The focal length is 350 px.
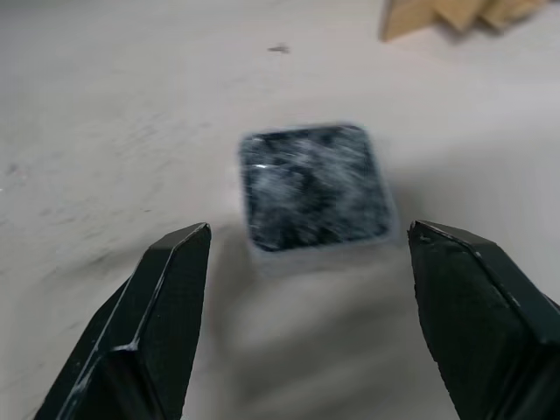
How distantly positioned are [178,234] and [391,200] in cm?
7.2

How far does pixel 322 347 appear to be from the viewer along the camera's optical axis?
0.10 m

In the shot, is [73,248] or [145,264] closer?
[145,264]

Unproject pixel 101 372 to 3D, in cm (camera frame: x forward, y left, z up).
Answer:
(5.5, 2.8, -2.7)

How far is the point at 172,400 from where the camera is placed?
6.8 centimetres

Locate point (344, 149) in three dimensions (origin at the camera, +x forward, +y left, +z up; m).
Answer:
(0.107, -0.021, 0.017)

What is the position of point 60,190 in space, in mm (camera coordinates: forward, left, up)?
(129, 81, 6)

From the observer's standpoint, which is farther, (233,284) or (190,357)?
(233,284)

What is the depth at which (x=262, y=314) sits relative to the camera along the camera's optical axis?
4.10 inches

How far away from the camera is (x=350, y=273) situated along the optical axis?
0.11 metres

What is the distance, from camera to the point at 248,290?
10.8 cm

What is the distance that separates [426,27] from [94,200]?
6.58 inches

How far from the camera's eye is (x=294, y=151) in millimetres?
107

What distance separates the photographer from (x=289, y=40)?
6.45 inches

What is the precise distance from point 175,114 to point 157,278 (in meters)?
0.10

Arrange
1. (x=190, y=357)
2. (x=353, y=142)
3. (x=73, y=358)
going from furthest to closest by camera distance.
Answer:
1. (x=353, y=142)
2. (x=190, y=357)
3. (x=73, y=358)

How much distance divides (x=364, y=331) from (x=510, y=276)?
4.5 cm

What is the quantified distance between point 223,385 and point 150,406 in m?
0.04

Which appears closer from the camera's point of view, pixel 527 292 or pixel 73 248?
pixel 527 292

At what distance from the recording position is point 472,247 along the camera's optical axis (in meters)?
0.07

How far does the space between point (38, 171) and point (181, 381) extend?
0.11 meters

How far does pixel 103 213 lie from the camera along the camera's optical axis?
124 mm

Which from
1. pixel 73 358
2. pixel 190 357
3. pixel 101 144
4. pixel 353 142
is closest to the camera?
pixel 73 358
